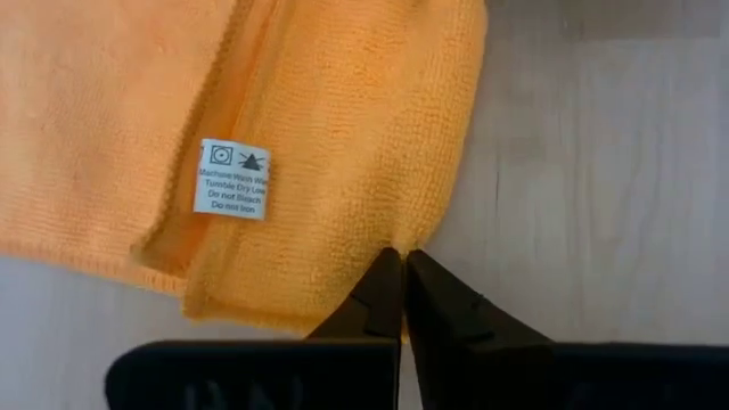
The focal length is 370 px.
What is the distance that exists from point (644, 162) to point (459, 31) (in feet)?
0.217

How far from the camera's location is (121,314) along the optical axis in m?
0.119

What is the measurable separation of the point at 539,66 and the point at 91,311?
0.164 meters

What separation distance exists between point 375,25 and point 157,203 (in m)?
0.092

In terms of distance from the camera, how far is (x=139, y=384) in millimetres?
35

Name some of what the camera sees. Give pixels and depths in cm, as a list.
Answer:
- white label [236,179]: 11.4 cm

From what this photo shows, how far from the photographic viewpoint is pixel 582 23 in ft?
0.372

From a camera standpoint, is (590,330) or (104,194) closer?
(590,330)

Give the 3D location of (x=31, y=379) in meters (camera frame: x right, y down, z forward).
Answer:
(-0.110, 0.056, 0.120)

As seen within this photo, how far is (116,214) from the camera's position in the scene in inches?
4.78

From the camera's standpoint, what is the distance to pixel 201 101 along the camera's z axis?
0.123m

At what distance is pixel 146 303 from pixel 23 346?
0.046 metres

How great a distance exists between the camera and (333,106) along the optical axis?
12.0 cm

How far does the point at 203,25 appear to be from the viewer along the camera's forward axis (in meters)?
0.126

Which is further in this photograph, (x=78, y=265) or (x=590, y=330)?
(x=78, y=265)

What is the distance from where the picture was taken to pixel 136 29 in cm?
12.9

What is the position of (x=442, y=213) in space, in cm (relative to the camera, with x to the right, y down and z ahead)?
(2.2, 0.1, 10.9)
